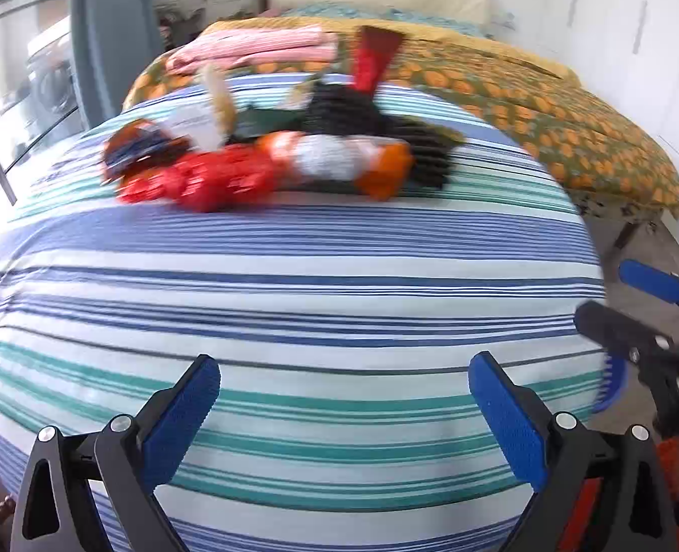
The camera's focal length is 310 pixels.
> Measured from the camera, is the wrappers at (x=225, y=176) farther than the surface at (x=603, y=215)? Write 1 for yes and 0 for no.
0
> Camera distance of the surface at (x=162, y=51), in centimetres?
134.5cm
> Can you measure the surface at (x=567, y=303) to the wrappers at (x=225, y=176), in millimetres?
246mm
